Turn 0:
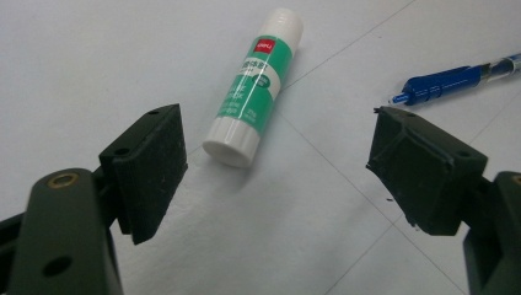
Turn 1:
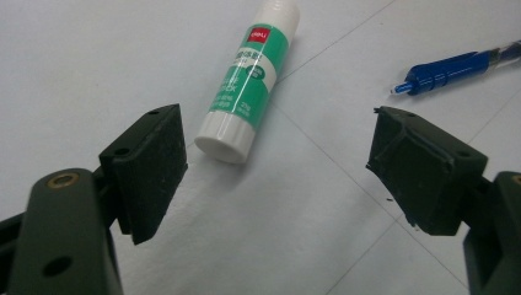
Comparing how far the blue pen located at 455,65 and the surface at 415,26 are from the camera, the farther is the surface at 415,26.
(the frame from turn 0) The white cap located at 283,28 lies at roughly 152 mm from the camera.
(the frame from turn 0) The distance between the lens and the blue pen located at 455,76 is 152 mm.
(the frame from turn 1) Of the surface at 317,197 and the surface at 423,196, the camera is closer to the surface at 423,196.
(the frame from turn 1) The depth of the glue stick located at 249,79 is 126 mm.
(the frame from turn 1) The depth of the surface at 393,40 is 166 mm.
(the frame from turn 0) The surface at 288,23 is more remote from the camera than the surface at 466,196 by 83 mm.
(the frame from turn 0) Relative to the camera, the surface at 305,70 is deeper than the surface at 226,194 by 36 mm.
